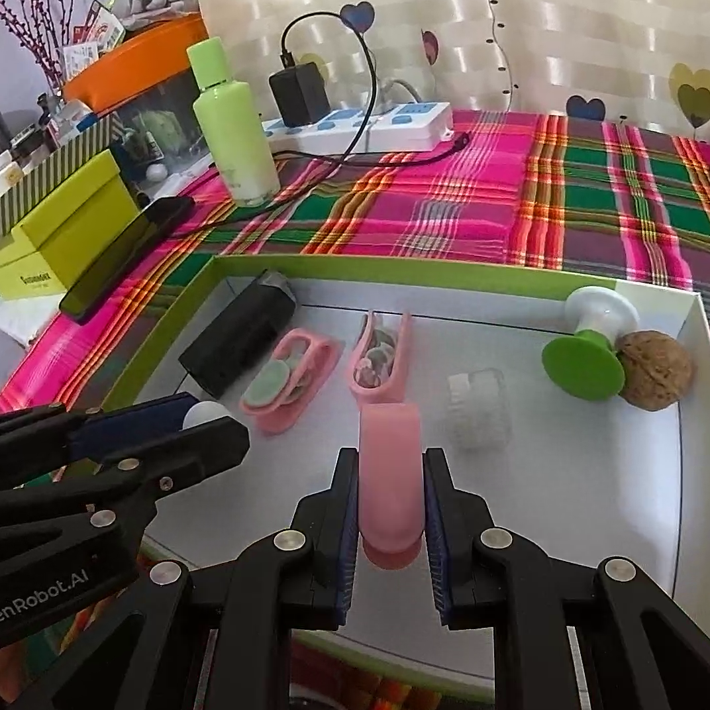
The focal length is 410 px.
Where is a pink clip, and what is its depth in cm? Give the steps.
Location: (321, 355)
Endpoints: (259, 427), (319, 334)
Size in the image = √((319 - 259)² + (427 - 334)²) = 111 px
Physical size ≈ 4.7 cm
Distance = focal length · physical size / size in the image = 410 · 4.7 / 111 = 17.4 cm
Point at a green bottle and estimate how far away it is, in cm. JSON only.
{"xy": [225, 110], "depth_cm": 25.5}
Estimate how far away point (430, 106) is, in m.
0.34
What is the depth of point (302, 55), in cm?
42.7
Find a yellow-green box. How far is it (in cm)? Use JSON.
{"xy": [45, 253], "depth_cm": 29.6}
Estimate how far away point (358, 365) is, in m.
0.16
